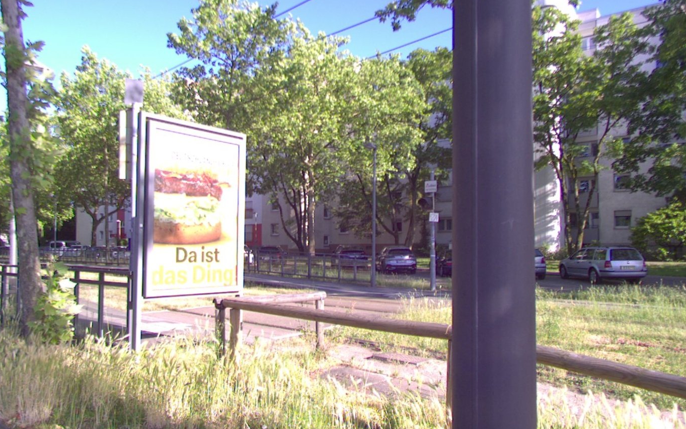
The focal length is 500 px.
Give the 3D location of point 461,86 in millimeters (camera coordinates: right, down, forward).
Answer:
(491, -520, 2165)

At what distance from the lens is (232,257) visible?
6080mm

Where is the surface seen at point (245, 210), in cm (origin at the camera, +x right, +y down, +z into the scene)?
(-124, -5, 632)

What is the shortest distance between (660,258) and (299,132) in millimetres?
24771

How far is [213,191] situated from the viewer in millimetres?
5921

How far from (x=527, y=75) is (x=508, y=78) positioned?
0.08 m

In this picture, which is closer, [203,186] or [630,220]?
[203,186]

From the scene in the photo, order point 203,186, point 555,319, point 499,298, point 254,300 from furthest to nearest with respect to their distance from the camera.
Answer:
1. point 499,298
2. point 555,319
3. point 203,186
4. point 254,300

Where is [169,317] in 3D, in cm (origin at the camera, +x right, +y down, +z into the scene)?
(-330, 191, 931)

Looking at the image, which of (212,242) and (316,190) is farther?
(316,190)

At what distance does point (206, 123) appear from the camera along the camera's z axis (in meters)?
5.86

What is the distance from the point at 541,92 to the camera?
2.03 metres

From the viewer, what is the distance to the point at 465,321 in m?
8.74

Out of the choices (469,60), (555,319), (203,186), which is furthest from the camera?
(555,319)

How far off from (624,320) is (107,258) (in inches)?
1101

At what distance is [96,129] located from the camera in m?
27.3

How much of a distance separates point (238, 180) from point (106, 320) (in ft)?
14.7

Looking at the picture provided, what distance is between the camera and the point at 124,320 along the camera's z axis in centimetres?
879

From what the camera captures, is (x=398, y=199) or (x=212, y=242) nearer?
(x=212, y=242)

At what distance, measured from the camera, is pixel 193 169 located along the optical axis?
570 cm

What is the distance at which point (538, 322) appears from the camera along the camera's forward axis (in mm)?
8875

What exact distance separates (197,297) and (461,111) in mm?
4354

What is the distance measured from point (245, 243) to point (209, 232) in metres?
0.69
